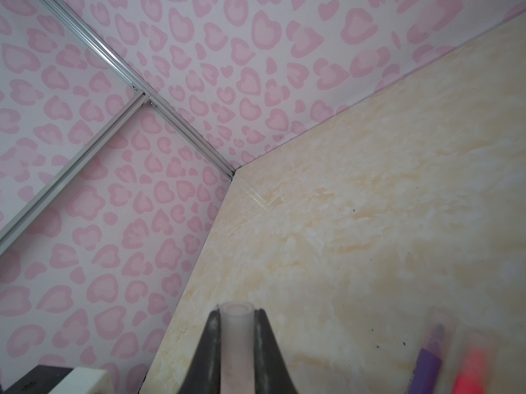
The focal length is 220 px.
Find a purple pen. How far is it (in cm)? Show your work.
Position in the image: (435, 346)
Endpoints: (419, 351), (442, 358)
Size in the image = sqrt((442 - 419)**2 + (358 - 351)**2) = 24 px
Real size ~ 2.0 cm
Distance = focal length * real size / size in the image = 220 * 2.0 / 24 = 18.3 cm
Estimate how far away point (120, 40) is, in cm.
65.2
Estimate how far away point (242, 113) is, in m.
0.683
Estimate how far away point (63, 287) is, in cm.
51.8
